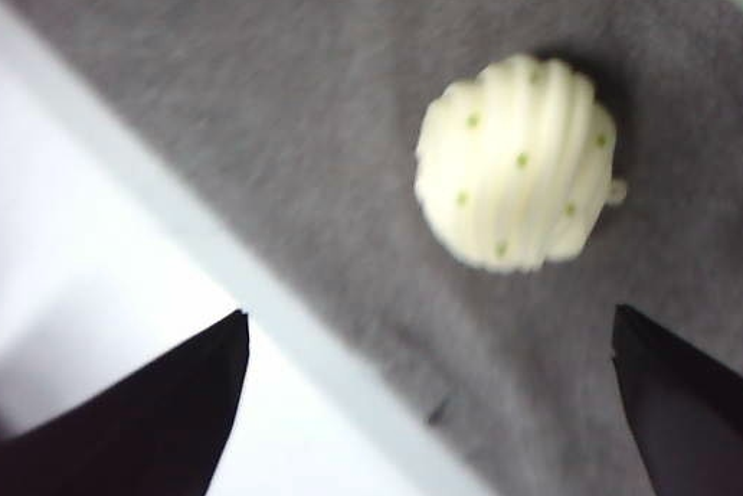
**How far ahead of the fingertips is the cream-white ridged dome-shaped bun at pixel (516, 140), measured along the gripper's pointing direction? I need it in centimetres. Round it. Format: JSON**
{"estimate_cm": 6}

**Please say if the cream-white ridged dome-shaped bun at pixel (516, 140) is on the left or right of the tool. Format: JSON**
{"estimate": "right"}

